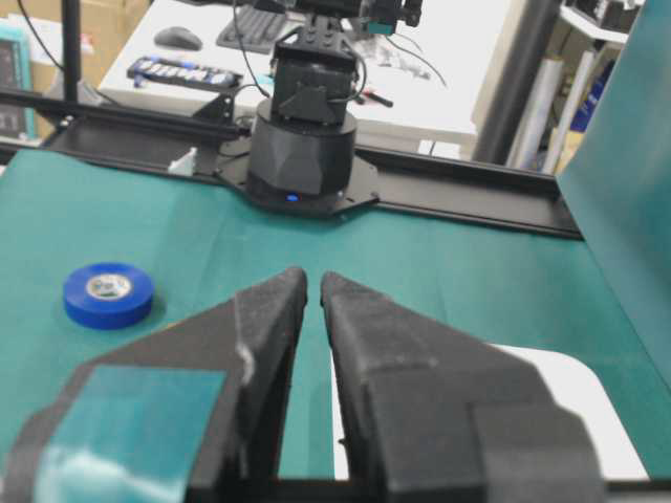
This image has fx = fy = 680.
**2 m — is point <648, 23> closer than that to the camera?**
yes

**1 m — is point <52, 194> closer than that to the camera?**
yes

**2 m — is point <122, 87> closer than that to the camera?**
yes

